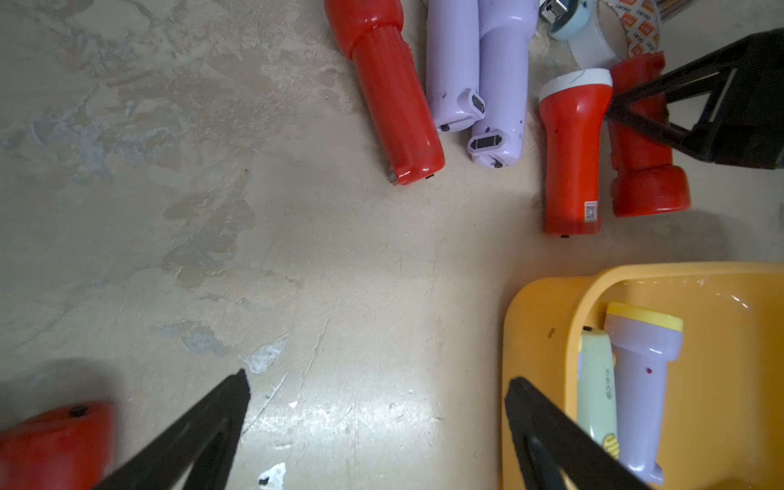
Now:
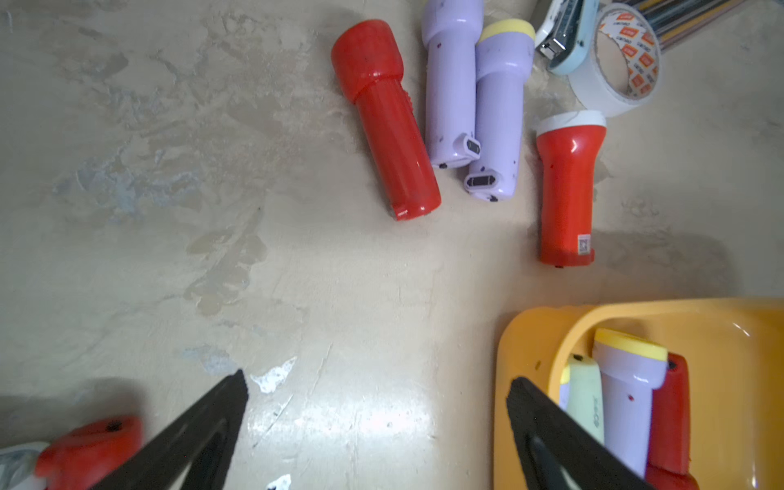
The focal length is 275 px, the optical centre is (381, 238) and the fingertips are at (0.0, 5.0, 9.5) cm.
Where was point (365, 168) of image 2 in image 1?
[362, 129]
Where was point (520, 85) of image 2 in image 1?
[524, 41]
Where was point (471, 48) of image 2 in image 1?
[474, 2]
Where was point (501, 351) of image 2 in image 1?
[508, 326]
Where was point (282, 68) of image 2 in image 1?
[270, 18]
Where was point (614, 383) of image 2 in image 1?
[628, 355]
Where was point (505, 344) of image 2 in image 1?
[512, 317]
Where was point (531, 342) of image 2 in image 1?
[540, 313]
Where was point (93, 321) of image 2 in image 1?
[53, 294]
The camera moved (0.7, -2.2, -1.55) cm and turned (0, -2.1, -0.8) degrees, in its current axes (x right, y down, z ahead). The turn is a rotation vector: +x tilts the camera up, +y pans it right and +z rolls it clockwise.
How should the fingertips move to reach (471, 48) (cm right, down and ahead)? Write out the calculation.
Match in image 1: (474, 2)
Lens distortion: small
Without the rotation = (474, 2) rotated by (0, 2.1, 0.8) degrees = (489, 0)
Disparity in y = 0 − 48 = -48 px
Pixels from centre = 0 − 238 = -238 px
Depth = (focal length × move down − pixels from centre × move ahead) ÷ disparity = (275 × (-2.2) − (-238) × (-1.55)) ÷ (-48) = (-605 − 368.9) ÷ (-48) = -973.9 ÷ (-48) = 20.3 cm
Right of the camera ≈ 6.7 cm
Down from the camera ≈ -13.2 cm
Offset = (right, down, depth) − fingertips = (6.7, -13.2, 20.3) − (0.0, 5.0, 9.5) = (6.7, -18.2, 10.8) cm
Between the fingers? no
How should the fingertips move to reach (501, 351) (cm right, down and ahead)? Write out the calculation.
Match in image 1: (508, 326)
Lens distortion: small, but non-square pixels can throw off triangulation
Depth by eye ≈ 21.5 cm
Right of the camera ≈ 9.5 cm
Down from the camera ≈ 8.4 cm
Offset = (right, down, depth) − fingertips = (9.5, 8.4, 21.5) − (0.0, 5.0, 9.5) = (9.5, 3.4, 12.0) cm
Between the fingers? no
